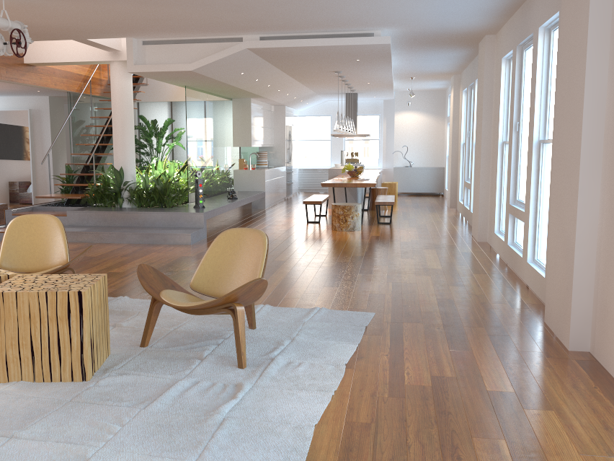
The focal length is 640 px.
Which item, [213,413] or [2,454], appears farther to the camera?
[213,413]

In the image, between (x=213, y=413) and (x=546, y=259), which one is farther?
(x=546, y=259)

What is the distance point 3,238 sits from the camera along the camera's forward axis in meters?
5.12

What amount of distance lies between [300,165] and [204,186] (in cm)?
726

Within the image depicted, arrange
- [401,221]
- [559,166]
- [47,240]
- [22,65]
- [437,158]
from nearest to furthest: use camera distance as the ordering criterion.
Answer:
[559,166] < [47,240] < [22,65] < [401,221] < [437,158]

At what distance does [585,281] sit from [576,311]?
200 mm

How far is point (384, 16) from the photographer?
23.3 ft

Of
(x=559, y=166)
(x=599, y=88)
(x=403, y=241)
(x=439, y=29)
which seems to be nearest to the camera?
(x=599, y=88)

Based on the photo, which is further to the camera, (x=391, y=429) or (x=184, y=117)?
(x=184, y=117)

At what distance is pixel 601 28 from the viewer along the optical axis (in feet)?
12.6

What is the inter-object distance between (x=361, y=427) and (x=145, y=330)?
5.64 ft

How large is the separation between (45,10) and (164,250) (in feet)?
10.0

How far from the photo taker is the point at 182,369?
3.71m

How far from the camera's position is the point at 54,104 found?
13347mm

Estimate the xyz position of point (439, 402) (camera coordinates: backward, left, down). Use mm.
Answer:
(-3281, -678, 876)

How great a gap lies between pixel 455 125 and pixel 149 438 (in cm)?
1141

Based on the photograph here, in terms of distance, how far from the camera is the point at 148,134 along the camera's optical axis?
41.9 feet

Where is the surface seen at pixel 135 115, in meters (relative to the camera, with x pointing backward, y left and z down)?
(-14.00, 3.78, -2.55)

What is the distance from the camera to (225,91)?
447 inches

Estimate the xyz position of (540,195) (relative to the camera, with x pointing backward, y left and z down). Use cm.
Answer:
(-596, -214, -32)

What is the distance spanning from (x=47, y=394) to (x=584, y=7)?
3.81 metres

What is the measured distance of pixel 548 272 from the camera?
470cm

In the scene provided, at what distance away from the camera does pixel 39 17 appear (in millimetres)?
6949
